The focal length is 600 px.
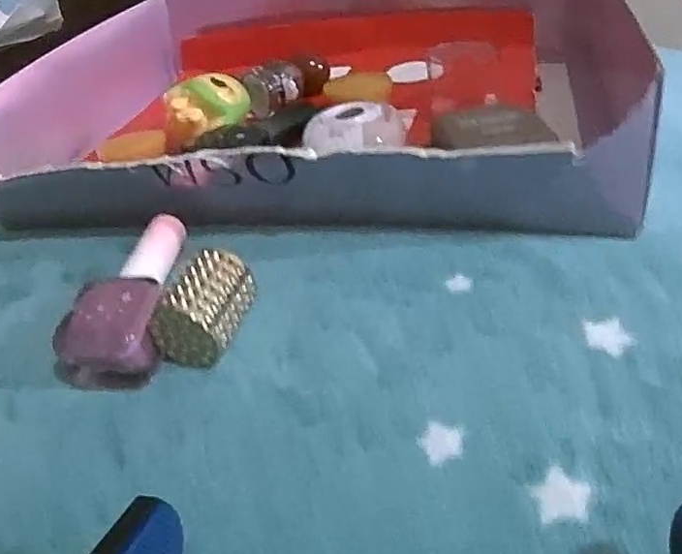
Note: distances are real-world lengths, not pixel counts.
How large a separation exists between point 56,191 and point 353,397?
0.566 feet

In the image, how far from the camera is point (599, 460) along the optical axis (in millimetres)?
135

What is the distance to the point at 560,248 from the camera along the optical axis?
0.204 m

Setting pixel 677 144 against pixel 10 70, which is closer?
pixel 677 144

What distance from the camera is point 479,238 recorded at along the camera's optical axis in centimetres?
21.5

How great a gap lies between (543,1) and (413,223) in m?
0.228

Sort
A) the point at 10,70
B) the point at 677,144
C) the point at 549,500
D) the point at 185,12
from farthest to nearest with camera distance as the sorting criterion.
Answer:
1. the point at 10,70
2. the point at 185,12
3. the point at 677,144
4. the point at 549,500

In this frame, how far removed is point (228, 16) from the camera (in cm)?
40.8

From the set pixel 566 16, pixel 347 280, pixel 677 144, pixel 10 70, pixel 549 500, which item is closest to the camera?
pixel 549 500

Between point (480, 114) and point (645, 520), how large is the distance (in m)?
0.184

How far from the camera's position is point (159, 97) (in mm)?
405

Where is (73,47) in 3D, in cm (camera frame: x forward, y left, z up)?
(33.1, 17.3, 14.6)

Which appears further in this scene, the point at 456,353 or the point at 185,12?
the point at 185,12

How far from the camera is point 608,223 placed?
0.200m

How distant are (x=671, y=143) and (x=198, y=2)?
13.41 inches

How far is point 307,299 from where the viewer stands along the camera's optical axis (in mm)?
203

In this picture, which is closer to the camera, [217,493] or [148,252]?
[217,493]

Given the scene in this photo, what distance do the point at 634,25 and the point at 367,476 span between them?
201mm

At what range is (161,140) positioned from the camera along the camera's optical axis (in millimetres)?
290

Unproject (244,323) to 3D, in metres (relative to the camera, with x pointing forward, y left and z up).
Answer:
(0.198, 0.033, -0.015)

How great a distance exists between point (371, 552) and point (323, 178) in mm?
130

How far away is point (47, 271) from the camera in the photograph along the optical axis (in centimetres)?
24.9

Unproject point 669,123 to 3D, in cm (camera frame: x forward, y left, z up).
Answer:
(27.8, -17.3, 8.7)
